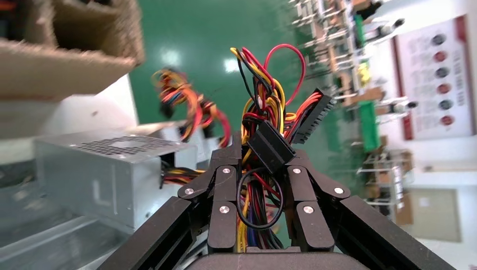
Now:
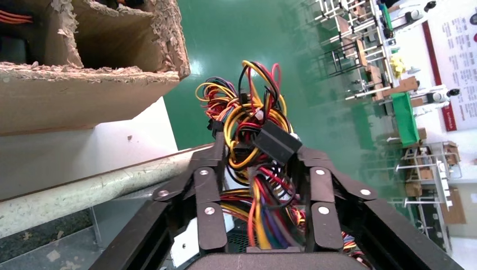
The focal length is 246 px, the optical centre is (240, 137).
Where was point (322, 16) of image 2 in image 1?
[299, 21]
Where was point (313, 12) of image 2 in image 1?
[291, 16]
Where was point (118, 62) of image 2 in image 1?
[88, 45]
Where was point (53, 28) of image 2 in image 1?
[33, 16]
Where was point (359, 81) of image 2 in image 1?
[329, 86]
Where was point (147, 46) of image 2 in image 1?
[111, 36]
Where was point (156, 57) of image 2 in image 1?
[117, 46]
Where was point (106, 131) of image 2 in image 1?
[72, 105]
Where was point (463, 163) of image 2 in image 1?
[416, 170]
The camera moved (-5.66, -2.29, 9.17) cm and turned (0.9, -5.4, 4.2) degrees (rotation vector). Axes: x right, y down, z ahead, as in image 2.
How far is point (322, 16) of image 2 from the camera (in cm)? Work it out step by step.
Same point in image 1: (299, 21)
Lens distortion: small
Without the rotation = (299, 21) rotated by (-0.9, 5.4, -4.2) degrees = (315, 18)
Shift in x = 315 − 322 = -7 px, too small to triangulate
Depth by eye ≈ 346.2 cm
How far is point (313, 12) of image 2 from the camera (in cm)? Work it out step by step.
Same point in image 1: (291, 16)
Lens distortion: small
Without the rotation = (291, 16) rotated by (-0.9, 5.4, -4.2) degrees = (306, 14)
Shift in x = 306 − 313 = -7 px, too small to triangulate
Depth by eye ≈ 341.7 cm
